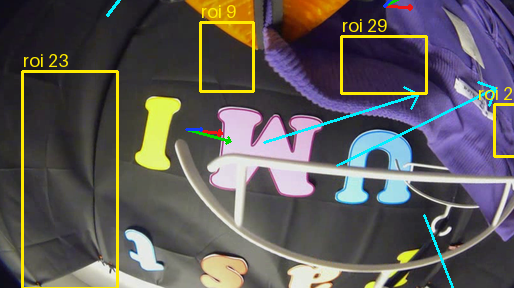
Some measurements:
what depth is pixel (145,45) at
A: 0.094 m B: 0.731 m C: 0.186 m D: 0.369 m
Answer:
B: 0.731 m
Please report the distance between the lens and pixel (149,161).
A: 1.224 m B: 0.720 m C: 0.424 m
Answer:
B: 0.720 m
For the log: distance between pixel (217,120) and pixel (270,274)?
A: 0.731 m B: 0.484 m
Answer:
A: 0.731 m
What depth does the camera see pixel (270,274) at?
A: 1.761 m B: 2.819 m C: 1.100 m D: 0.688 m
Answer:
D: 0.688 m
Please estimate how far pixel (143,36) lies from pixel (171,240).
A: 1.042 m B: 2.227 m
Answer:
A: 1.042 m
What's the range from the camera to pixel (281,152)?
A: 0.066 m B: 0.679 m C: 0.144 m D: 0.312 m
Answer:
B: 0.679 m
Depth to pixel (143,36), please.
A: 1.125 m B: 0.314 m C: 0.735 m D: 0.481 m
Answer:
C: 0.735 m
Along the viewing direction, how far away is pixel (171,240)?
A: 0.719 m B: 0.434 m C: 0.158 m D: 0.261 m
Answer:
A: 0.719 m
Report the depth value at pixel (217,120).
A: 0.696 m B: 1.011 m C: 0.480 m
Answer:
A: 0.696 m
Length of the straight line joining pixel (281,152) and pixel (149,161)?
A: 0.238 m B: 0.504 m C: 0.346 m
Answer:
B: 0.504 m
